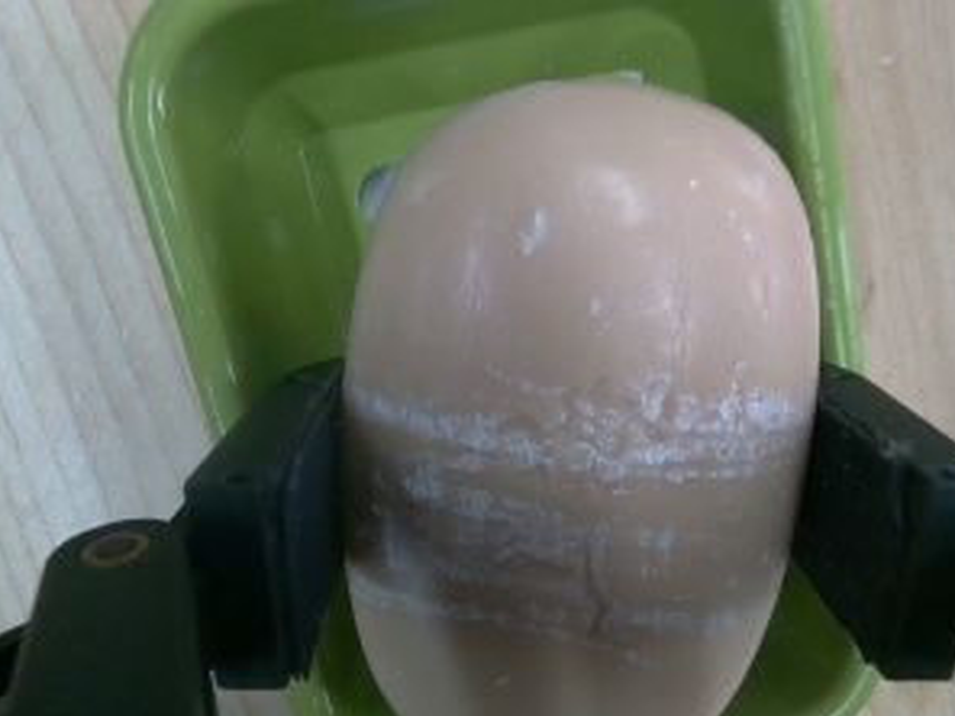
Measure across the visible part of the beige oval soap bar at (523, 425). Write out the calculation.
Real size ≈ 5.5 cm
Edges: (346, 425), (808, 425)
Size in the image = 808 − 346 = 462 px
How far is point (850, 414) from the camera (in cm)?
8.1
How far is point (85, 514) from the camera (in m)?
0.13
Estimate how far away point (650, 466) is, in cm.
7.5
